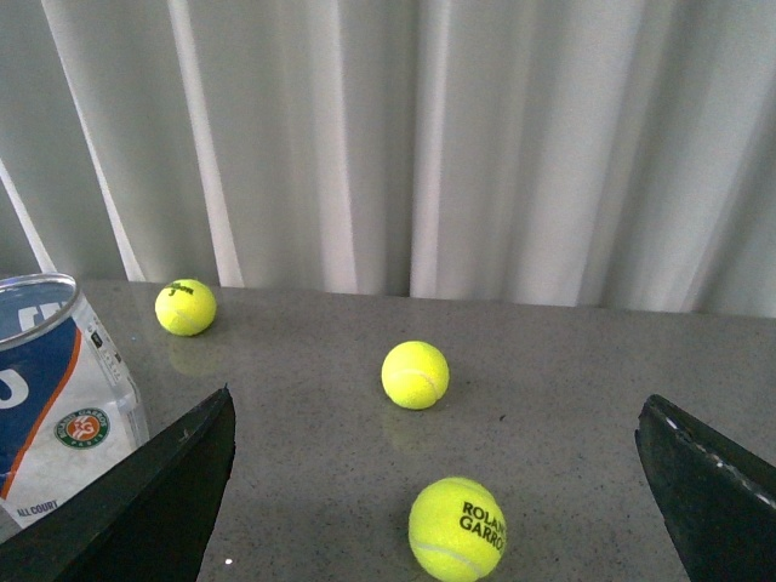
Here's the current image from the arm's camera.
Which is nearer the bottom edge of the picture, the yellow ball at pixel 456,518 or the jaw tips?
The yellow ball at pixel 456,518 is nearer the bottom of the picture than the jaw tips.
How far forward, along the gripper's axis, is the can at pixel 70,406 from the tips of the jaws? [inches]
Along the gripper's pointing direction, the can at pixel 70,406 lies ahead of the fingertips by 4.8 in.
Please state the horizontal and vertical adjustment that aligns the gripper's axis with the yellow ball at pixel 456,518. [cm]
The sideways and vertical offset from the gripper's axis to the yellow ball at pixel 456,518 is 3.7 cm to the right and 21.9 cm down.
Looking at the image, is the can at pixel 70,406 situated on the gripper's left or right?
For alignment with the can at pixel 70,406, the direction of travel is left.
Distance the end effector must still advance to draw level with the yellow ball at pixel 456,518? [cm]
Counting only the direction the gripper points, the yellow ball at pixel 456,518 is ahead of the jaw tips by 12.8 cm.
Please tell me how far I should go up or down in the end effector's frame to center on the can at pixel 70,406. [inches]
The TCP, moving up or down in the gripper frame to center on the can at pixel 70,406, needs to go 4.5 in down.
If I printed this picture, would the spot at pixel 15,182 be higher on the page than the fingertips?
Yes.
